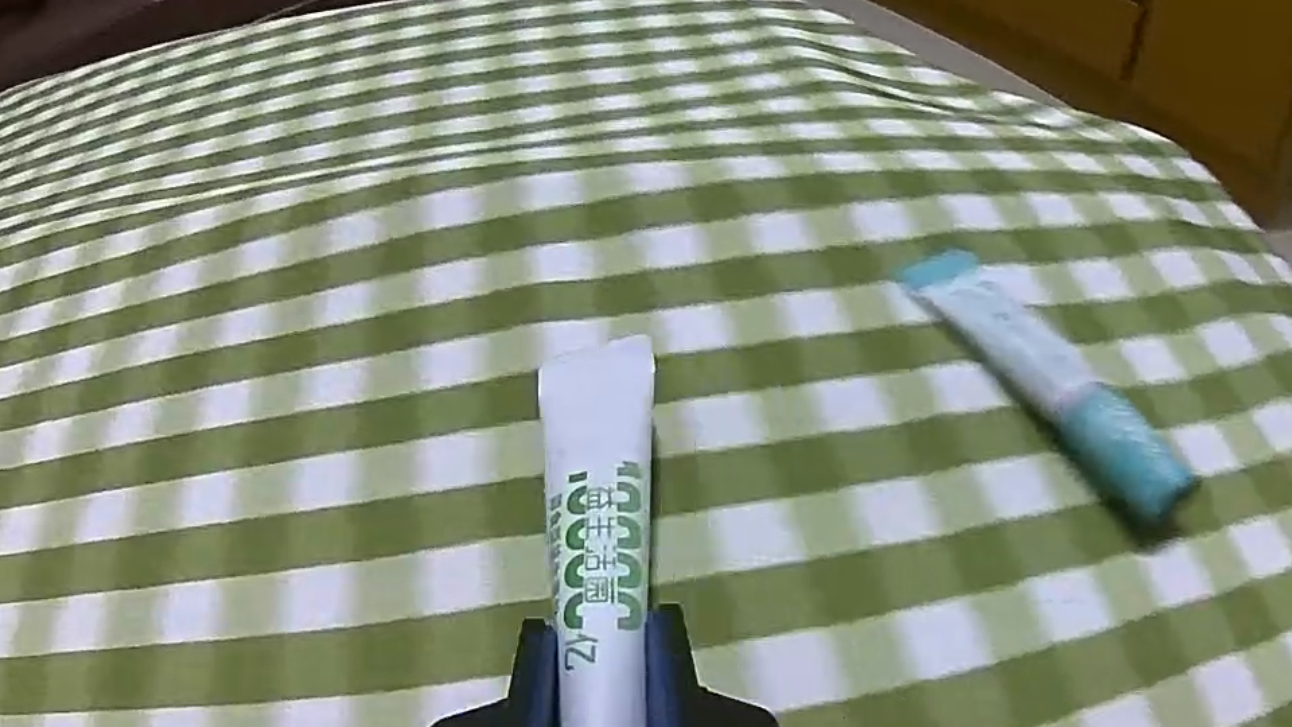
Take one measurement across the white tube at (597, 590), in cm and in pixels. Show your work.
Physical size ~ 1.5 cm
Edge pixels: (552, 590), (649, 590)
Size in pixels = 649 - 552 = 97 px
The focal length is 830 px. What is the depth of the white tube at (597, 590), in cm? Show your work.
Distance = focal length * physical size / size in pixels = 830 * 1.5 / 97 = 12.8 cm
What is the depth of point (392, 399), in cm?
18.0
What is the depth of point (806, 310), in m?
0.187
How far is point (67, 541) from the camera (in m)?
0.161
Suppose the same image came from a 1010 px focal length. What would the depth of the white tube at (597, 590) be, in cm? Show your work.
Distance = focal length * physical size / size in pixels = 1010 * 1.5 / 97 = 15.6 cm
